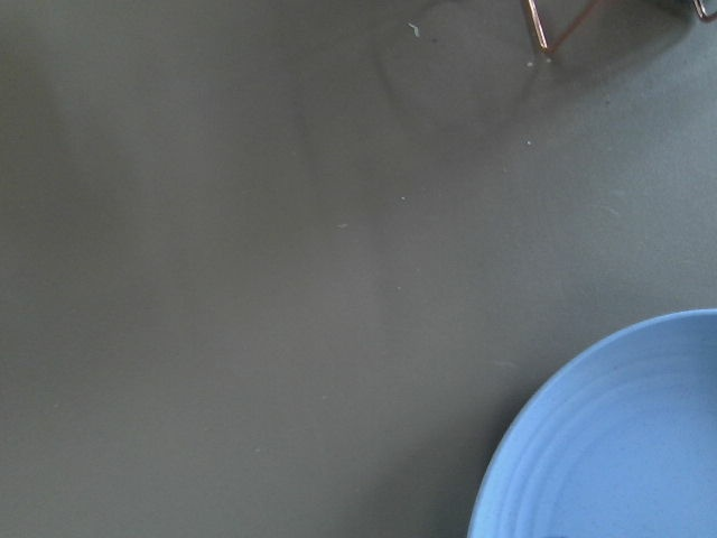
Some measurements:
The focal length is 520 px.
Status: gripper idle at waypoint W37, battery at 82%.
- The surface at (x=351, y=108) and the plate located at (x=605, y=448): distance? [inches]
- 7.9 inches
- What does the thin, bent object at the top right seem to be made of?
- Shiny metal wire
- Between the surface at (x=247, y=467) and the surface at (x=459, y=201), how far is it? [inches]
- 6.2 inches
- How far away does the surface at (x=247, y=467) sit from the point where this was shot? [inches]
- 9.2 inches
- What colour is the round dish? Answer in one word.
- Blue
- Checking: how far is the plate located at (x=605, y=448) from my camera right now? [inches]
- 9.6 inches
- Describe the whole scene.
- A mostly empty, dark grey surface is dotted with a few small crumbs or specks. Part of a round blue dish with ridges inside its rim is at the lower right, and part of a copper-coloured wire object is at the top right.
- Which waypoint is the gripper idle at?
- The gripper is idle at waypoint W37.
